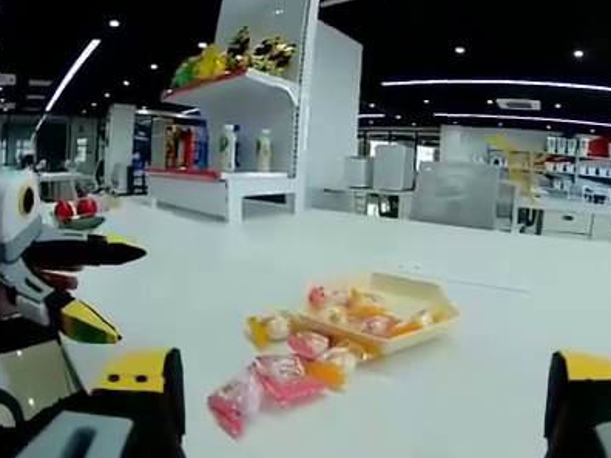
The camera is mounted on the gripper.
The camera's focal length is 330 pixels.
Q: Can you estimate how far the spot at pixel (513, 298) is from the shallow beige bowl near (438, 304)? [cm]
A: 17.1 cm
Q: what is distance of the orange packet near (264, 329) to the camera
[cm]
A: 36.9 cm
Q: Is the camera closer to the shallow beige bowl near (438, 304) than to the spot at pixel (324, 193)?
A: yes
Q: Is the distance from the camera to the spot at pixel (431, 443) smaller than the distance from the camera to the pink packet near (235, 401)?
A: yes
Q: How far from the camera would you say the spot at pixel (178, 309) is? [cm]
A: 44.3 cm
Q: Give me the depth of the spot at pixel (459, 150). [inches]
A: 195.4 in
